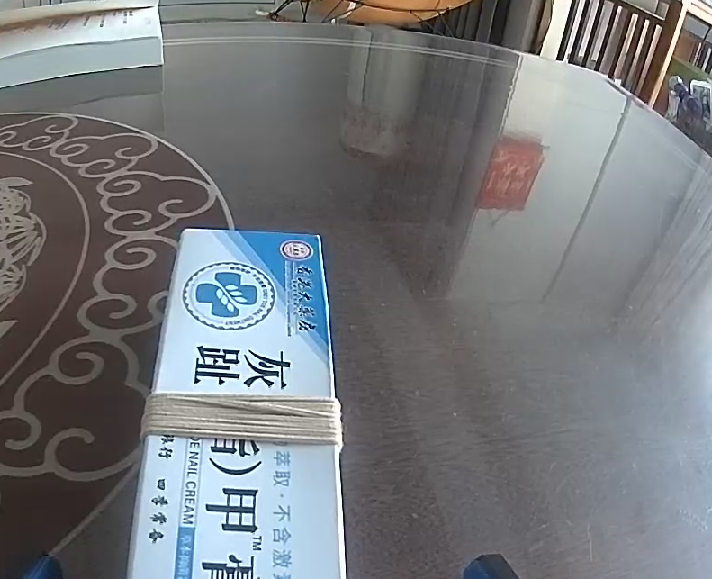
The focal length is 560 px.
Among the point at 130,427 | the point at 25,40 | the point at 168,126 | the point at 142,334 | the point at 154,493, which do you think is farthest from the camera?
the point at 25,40

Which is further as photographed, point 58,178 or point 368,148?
point 368,148

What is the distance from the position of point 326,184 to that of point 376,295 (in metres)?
0.079

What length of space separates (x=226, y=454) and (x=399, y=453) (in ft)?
0.191

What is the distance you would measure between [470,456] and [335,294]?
74mm

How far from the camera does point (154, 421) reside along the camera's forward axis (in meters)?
0.109

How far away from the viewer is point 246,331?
13.4 cm

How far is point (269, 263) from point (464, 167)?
180mm

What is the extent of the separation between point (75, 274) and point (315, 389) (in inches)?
4.45

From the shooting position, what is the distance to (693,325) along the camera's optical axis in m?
0.236

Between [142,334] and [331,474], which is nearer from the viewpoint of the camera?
[331,474]

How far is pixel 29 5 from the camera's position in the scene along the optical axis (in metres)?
2.053

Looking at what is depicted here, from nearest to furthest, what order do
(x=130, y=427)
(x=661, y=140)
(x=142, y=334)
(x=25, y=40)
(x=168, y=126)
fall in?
(x=130, y=427), (x=142, y=334), (x=168, y=126), (x=25, y=40), (x=661, y=140)

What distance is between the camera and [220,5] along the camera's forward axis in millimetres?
2438

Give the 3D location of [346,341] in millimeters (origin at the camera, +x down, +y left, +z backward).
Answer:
(17, 3, -180)

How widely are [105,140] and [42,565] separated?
0.235 meters

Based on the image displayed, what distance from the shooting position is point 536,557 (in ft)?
0.432

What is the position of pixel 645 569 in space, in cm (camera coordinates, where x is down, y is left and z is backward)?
(7.6, -9.0, -13.4)

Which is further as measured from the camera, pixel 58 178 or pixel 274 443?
pixel 58 178

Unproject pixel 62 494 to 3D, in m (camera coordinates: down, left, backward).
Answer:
(0.050, 0.074, -0.119)

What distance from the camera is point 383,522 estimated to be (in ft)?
0.434

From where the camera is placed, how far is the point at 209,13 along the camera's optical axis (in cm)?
243.6

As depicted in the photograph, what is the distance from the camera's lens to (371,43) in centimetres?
47.9
